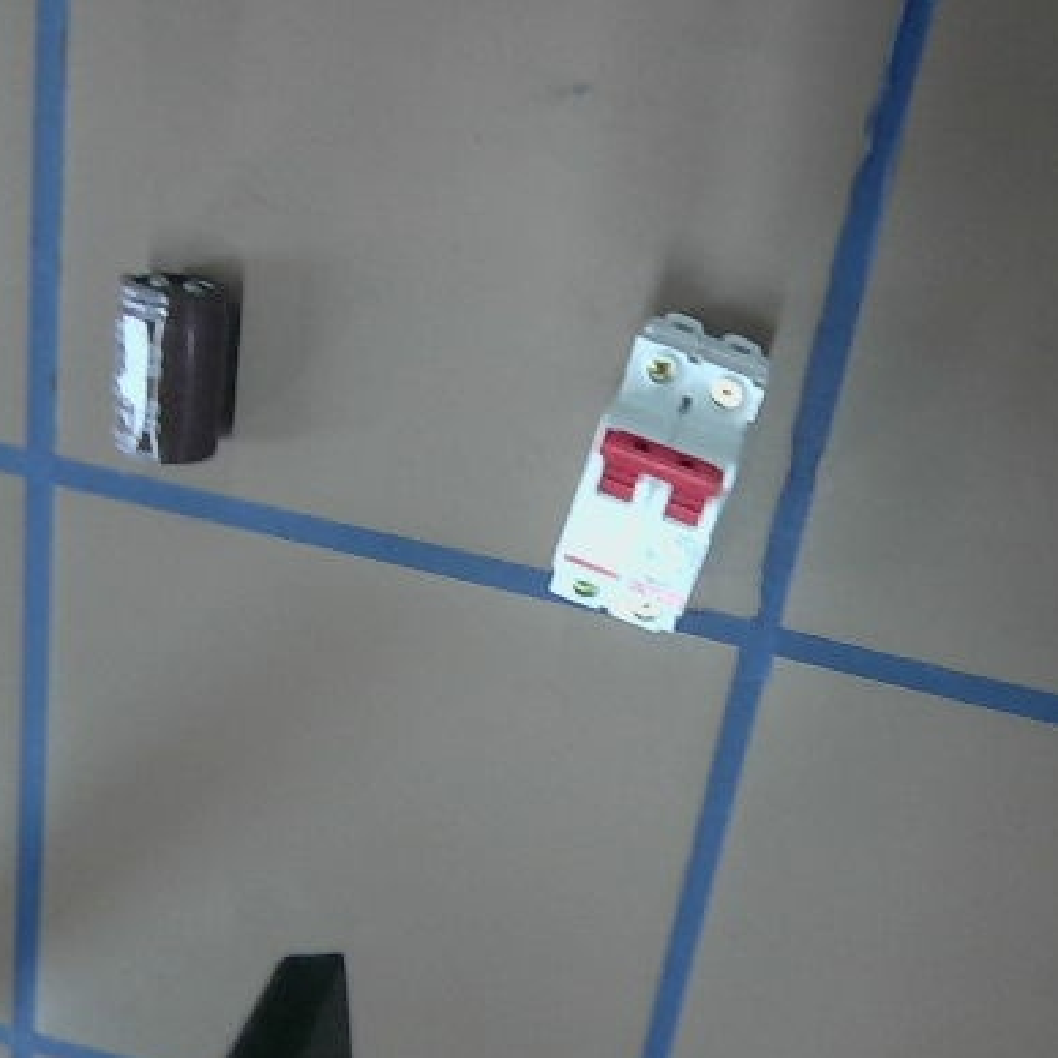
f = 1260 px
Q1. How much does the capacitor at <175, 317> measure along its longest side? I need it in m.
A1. 0.054

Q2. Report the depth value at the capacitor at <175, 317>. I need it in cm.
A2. 35.6

